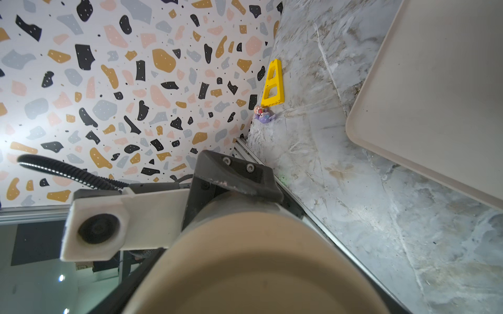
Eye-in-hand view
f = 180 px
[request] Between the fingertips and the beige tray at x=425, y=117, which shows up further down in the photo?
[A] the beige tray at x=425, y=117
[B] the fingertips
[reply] [B] the fingertips
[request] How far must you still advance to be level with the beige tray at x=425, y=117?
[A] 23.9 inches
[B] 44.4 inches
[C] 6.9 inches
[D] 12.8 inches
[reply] [C] 6.9 inches
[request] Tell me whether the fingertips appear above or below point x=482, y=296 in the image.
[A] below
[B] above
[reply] [B] above
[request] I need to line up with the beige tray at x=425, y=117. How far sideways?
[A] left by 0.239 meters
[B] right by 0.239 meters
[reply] [B] right by 0.239 meters
